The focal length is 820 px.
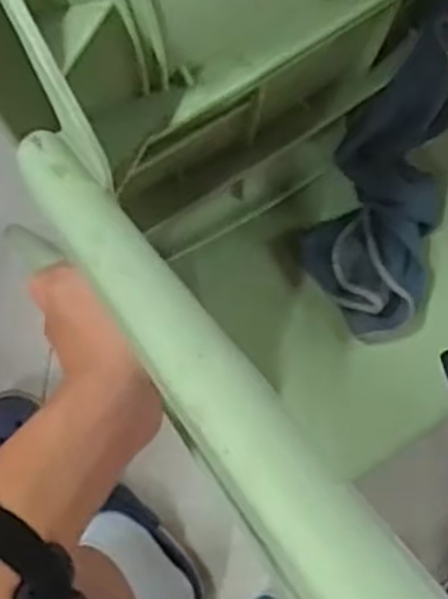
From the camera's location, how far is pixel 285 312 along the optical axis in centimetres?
57.8

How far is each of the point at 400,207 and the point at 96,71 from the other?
0.898 feet

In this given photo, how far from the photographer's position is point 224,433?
21.9 cm

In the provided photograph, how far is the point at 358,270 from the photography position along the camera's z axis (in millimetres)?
560

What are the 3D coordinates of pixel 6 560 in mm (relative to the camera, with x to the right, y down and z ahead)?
(-94, 113, 353)

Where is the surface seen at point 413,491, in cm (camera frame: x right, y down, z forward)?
(20.3, 20.5, 85.2)

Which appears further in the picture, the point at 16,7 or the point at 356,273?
the point at 356,273

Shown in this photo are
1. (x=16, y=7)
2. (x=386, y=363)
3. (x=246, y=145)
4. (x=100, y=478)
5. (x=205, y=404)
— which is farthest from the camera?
(x=386, y=363)

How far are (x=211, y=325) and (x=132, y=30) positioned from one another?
16.2 cm

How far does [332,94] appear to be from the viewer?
53.3 centimetres

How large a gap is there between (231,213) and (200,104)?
0.205m

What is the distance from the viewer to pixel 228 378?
228 millimetres

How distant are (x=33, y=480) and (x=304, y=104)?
0.922ft

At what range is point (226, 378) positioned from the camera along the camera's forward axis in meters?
0.228

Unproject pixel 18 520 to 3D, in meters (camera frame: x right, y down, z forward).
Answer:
(-0.091, 0.098, 0.362)

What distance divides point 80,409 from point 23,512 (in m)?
0.057

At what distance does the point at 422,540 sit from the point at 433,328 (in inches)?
15.06

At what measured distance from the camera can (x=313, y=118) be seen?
53.3cm

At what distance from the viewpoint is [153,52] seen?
36.5 cm

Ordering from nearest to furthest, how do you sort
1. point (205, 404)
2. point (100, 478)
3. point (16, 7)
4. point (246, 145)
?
point (205, 404)
point (16, 7)
point (100, 478)
point (246, 145)

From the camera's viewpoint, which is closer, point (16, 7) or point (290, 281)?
point (16, 7)

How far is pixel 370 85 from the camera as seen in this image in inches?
20.96

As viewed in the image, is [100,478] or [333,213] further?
[333,213]
